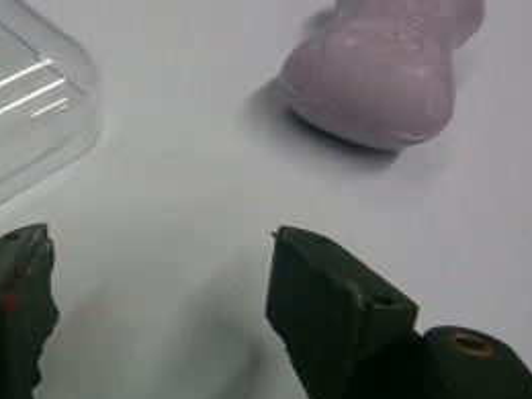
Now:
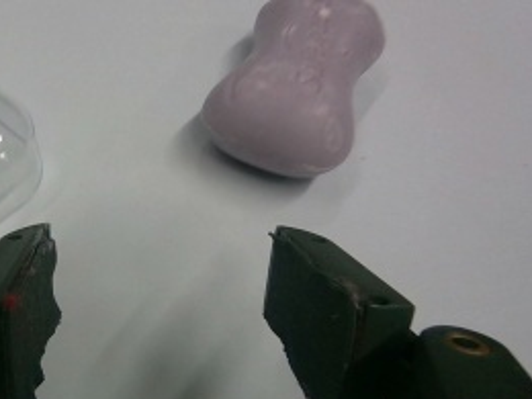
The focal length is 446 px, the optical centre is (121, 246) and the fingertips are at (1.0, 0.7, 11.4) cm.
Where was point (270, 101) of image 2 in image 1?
[365, 57]
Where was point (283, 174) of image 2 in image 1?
[366, 145]
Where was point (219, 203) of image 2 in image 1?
[293, 171]
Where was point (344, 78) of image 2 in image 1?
[448, 40]
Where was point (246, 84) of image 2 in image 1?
[337, 40]
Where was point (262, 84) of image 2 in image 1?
[356, 40]
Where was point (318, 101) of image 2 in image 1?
[420, 60]
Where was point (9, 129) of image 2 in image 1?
[67, 80]
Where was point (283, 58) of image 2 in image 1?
[379, 16]
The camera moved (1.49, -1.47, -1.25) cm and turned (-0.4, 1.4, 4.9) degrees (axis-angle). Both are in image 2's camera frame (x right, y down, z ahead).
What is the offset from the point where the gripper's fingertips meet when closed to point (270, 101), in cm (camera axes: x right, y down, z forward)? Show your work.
Match in image 1: (365, 57)
Lens distortion: small
With the camera's turn undone = (365, 57) rotated by (0.4, -1.4, -4.9) degrees = (335, 36)
Shift in x = 335 - 270 = 65 px
Pixels from centre = 335 - 121 = 214 px
Depth = (focal length * move right - pixels from centre * move ahead) / shift = (446 * 1.49 - 214 * (-1.25)) / 65 = (664.54 - (-267.5)) / 65 = 932.04 / 65 = 14.3 cm
Right of the camera = (x - centre x) * depth / focal length = (270 - 121) * 14.3 / 446 = 4.8 cm
Down from the camera = (y - centre y) * depth / focal length = (101 - 246) * 14.3 / 446 = -4.6 cm
From the fingertips = (right, down, depth) - fingertips = (4.8, -4.6, 14.3) - (1.0, 0.7, 11.4) = (3.8, -5.3, 2.9) cm
Would closing now pinch that exact spot? no
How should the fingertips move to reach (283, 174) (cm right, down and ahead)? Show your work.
Match in image 1: (366, 145)
Lens distortion: small
With the camera's turn undone = (366, 145) rotated by (0.4, -1.4, -4.9) degrees = (343, 123)
Shift in x = 343 - 283 = 60 px
Pixels from centre = 343 - 121 = 222 px
Depth = (focal length * move right - pixels from centre * move ahead) / shift = (446 * 1.49 - 222 * (-1.25)) / 60 = (664.54 - (-277.5)) / 60 = 942.04 / 60 = 15.7 cm
Right of the camera = (x - centre x) * depth / focal length = (283 - 121) * 15.7 / 446 = 5.7 cm
Down from the camera = (y - centre y) * depth / focal length = (174 - 246) * 15.7 / 446 = -2.5 cm
From the fingertips = (right, down, depth) - fingertips = (5.7, -2.5, 15.7) - (1.0, 0.7, 11.4) = (4.7, -3.2, 4.3) cm
Would closing now pinch that exact spot? no
